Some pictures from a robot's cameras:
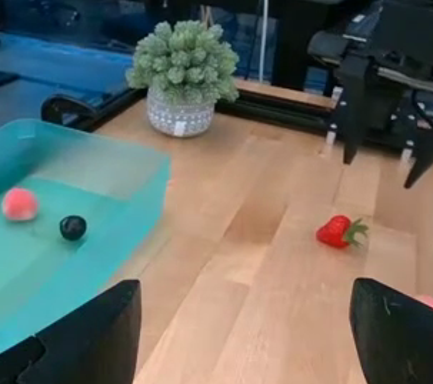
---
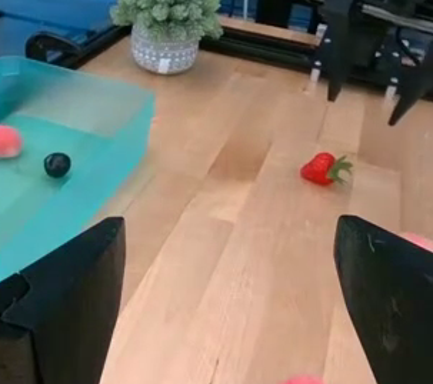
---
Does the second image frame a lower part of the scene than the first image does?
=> yes
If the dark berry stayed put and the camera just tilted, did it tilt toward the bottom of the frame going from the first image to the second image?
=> yes
